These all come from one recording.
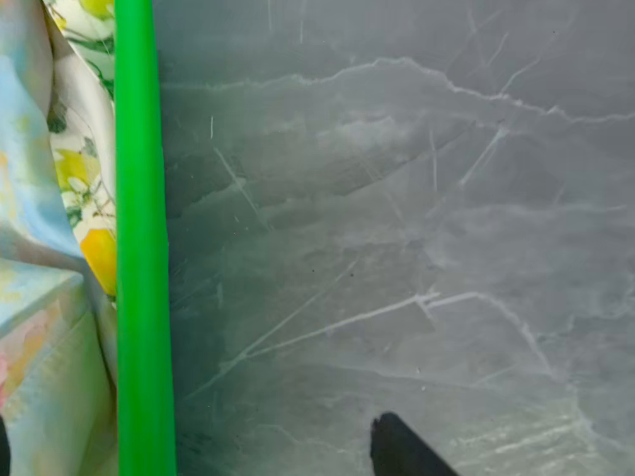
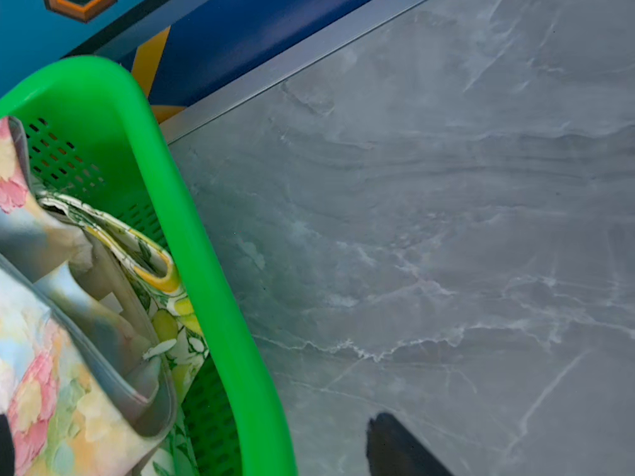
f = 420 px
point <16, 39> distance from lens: 0.21 m
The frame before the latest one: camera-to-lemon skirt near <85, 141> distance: 0.15 m
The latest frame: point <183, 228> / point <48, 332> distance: 0.07 m
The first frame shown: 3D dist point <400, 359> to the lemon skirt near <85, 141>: 0.15 m
